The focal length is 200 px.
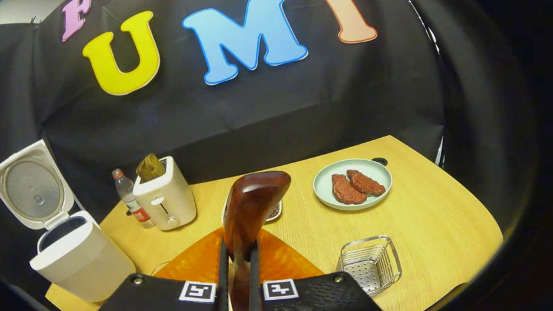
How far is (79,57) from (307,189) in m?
1.002

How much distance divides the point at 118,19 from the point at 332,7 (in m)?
0.757

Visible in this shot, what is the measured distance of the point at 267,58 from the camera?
547mm

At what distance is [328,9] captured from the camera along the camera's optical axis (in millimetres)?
474

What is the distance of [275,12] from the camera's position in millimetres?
477

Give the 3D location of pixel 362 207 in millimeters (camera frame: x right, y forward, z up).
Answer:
(195, 398, -128)

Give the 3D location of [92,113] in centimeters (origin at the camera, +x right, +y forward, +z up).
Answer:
(-69.6, 50.1, 17.4)

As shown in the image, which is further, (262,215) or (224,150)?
(224,150)

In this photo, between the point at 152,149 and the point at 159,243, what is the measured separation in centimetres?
38.7

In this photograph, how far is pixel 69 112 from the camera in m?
0.466

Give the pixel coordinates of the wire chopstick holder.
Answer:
(370, 263)

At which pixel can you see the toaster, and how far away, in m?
[166,198], 0.437 m

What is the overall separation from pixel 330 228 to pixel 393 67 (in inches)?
25.10

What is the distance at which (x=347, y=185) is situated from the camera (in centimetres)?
47.4

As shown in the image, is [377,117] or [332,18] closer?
[332,18]

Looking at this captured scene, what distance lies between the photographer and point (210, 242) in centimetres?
11.2

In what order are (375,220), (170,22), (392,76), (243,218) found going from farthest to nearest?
(392,76) > (170,22) > (375,220) > (243,218)

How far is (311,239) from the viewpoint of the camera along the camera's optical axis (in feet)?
1.231

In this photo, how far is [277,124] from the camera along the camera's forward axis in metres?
0.644
